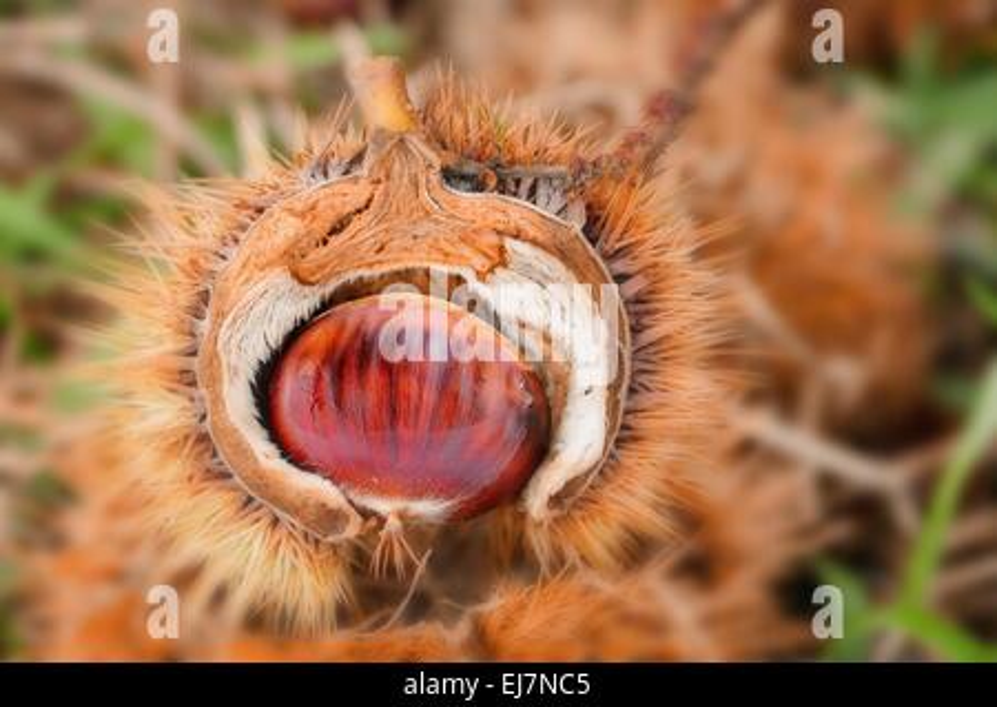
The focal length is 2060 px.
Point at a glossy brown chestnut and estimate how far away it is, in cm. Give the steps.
Location: (410, 406)
Opposite edges: (273, 369), (546, 444)
Apparent span = √((546 - 273)² + (444 - 369)²) = 283 px
Physical span ≈ 3.0 cm
Depth = focal length × physical span / apparent span = 2060 × 3.0 / 283 = 21.8 cm
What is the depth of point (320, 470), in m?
0.221
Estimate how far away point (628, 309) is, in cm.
22.1
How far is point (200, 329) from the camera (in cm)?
22.2
